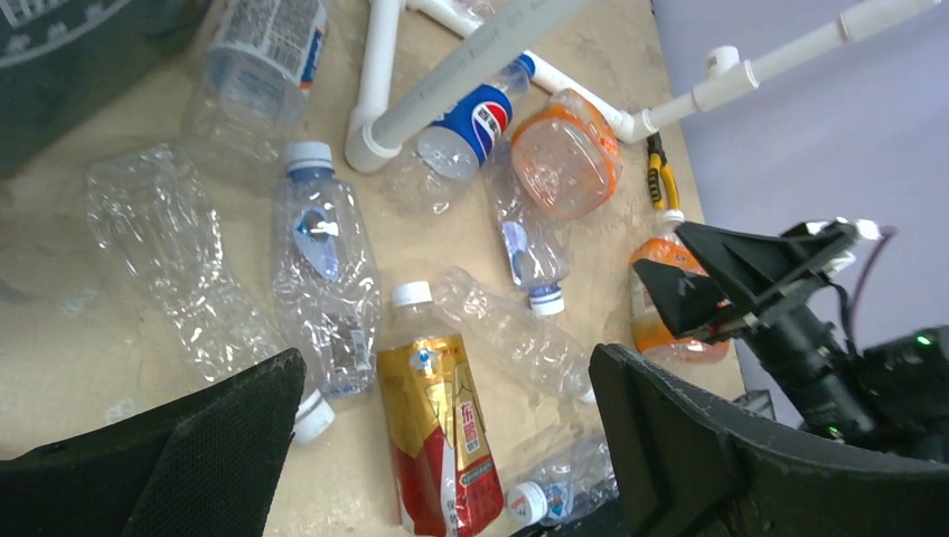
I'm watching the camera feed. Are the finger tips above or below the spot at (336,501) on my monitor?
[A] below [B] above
B
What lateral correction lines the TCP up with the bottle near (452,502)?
Left 1.2 centimeters.
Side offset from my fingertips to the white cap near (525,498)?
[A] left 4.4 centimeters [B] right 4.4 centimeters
B
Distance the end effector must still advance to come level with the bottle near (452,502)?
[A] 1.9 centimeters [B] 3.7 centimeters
A
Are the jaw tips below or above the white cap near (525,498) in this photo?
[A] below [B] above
B
